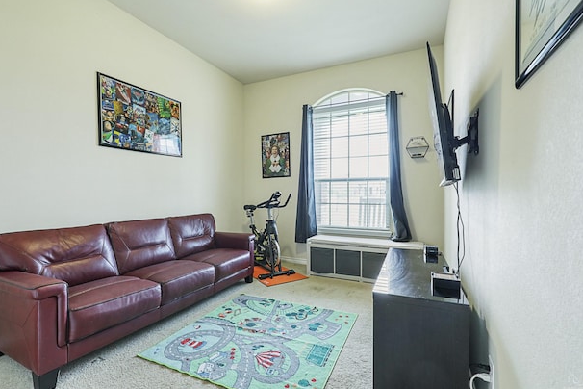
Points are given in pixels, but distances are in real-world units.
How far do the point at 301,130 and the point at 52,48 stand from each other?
3129 millimetres

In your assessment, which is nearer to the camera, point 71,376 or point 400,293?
point 400,293

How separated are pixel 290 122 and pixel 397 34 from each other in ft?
6.43

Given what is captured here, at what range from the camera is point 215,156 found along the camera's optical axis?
4401 mm

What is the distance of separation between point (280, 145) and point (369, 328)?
125 inches

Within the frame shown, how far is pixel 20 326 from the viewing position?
166 centimetres

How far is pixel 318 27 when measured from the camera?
10.9 feet

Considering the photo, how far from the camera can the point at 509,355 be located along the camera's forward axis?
1024 millimetres

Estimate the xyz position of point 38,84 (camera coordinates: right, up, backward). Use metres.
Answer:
(-2.15, 0.93, -2.32)

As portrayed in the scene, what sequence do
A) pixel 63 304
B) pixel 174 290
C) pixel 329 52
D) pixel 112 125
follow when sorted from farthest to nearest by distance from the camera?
pixel 329 52 > pixel 112 125 > pixel 174 290 > pixel 63 304

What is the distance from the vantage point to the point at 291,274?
3.95m

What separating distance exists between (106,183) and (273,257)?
2258 mm

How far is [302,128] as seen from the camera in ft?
14.7

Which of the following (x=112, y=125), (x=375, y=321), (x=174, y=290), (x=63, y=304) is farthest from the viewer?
(x=112, y=125)

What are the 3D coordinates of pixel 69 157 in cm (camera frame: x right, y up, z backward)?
(-206, 34, -254)

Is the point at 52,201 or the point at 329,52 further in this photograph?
the point at 329,52

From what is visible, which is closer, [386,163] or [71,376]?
[71,376]

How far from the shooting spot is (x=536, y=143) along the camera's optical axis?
82 centimetres

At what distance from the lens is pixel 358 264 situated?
3.72 m

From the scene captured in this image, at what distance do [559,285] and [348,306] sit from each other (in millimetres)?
2393

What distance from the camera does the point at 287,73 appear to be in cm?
462

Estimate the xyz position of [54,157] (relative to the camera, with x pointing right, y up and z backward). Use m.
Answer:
(-2.11, 0.33, -2.43)

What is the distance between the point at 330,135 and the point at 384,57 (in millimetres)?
1337
